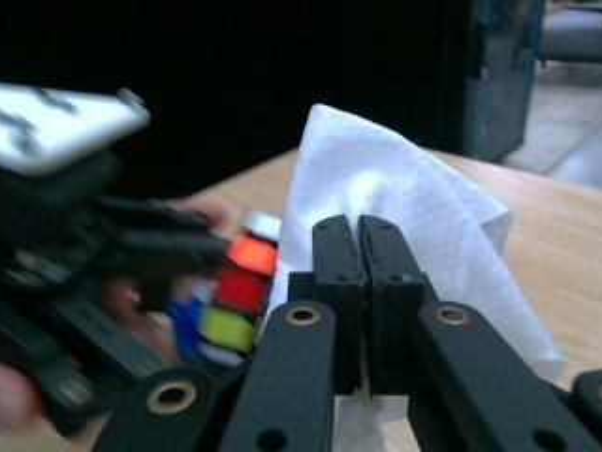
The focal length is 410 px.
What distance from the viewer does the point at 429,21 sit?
1.286m

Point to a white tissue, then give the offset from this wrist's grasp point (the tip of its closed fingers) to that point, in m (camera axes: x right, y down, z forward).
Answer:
(392, 200), offset (0.014, -0.014, 0.011)

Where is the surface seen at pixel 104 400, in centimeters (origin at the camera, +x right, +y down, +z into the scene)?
(-6.6, 5.8, 13.9)

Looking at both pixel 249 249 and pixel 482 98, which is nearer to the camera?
pixel 249 249

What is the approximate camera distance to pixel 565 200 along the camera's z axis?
44.2 cm

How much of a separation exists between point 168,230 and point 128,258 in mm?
25

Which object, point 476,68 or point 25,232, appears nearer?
point 25,232

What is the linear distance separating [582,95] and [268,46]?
2.437m

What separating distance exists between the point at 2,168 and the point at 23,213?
0.015 m

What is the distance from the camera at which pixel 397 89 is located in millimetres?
1464

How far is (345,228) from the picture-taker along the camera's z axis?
0.336 feet

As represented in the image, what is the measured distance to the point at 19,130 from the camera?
0.124 m

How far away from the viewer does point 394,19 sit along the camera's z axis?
135.1 centimetres

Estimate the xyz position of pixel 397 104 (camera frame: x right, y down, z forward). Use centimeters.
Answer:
(35.9, -44.8, 149.2)

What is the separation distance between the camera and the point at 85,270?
0.163 m

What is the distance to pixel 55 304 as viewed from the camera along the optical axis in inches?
5.77

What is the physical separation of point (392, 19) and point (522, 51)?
0.679m

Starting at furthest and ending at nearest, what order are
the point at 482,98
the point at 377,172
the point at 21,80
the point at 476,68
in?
1. the point at 482,98
2. the point at 476,68
3. the point at 21,80
4. the point at 377,172
